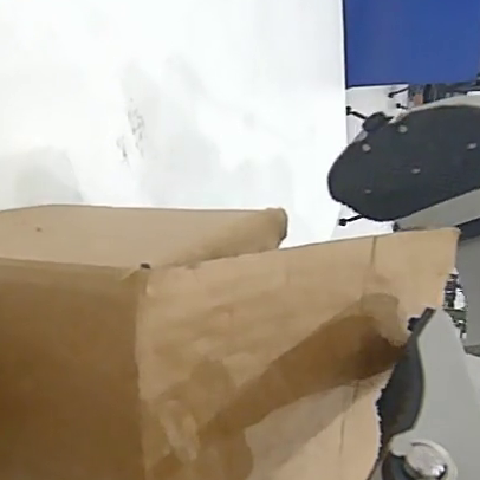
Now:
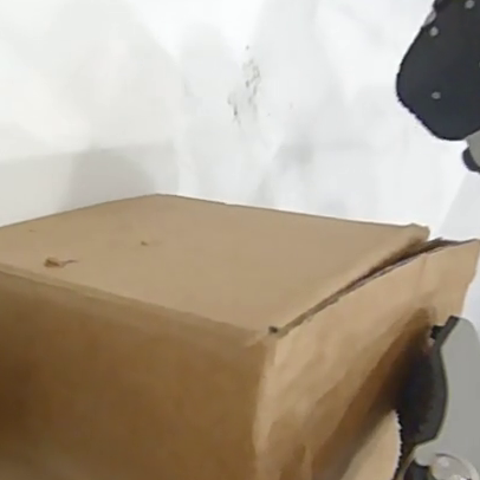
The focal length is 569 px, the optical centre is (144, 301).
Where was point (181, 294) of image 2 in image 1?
[70, 265]
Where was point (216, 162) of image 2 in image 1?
[105, 194]
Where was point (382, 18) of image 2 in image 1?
[246, 80]
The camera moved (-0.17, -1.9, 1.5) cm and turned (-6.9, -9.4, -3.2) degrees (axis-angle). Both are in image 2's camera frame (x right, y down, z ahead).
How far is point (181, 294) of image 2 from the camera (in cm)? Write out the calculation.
In image 1: (70, 265)
Lens distortion: small
Without the rotation = (70, 265) rotated by (6.9, 9.4, 3.2) degrees = (167, 194)
Disparity in y = 194 - 294 = -100 px
Pixels from centre = 194 - 301 = -107 px
Depth = (focal length · move down - pixels from centre · move ahead) / disparity = (569 · (-1.9) - (-107) · 1.5) / (-100) = (-1081.1 - (-160.5)) / (-100) = -920.6 / (-100) = 9.2 cm
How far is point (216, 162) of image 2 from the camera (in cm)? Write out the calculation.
In image 1: (105, 194)
Lens distortion: small
Without the rotation = (105, 194) rotated by (6.9, 9.4, 3.2) degrees = (207, 121)
Disparity in y = 121 - 162 = -41 px
Pixels from centre = 121 - 301 = -180 px
Depth = (focal length · move down - pixels from centre · move ahead) / disparity = (569 · (-1.9) - (-180) · 1.5) / (-41) = (-1081.1 - (-270)) / (-41) = -811.1 / (-41) = 19.8 cm
